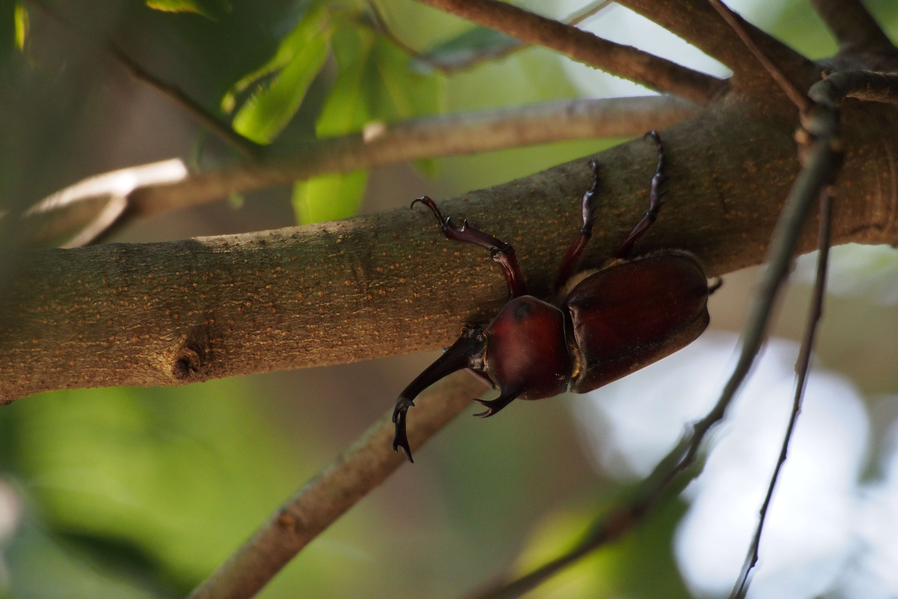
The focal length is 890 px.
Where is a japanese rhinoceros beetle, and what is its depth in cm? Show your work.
Pixel: (576, 317)
Opposite edges: (398, 400), (699, 266)
Apparent size = √((699 - 398)² + (400 - 266)²) = 329 px
Actual size ≈ 5.7 cm
Depth = focal length · actual size / apparent size = 890 · 5.7 / 329 = 15.4 cm
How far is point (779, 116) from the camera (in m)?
0.148
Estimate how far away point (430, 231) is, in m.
0.135
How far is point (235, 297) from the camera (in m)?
0.127
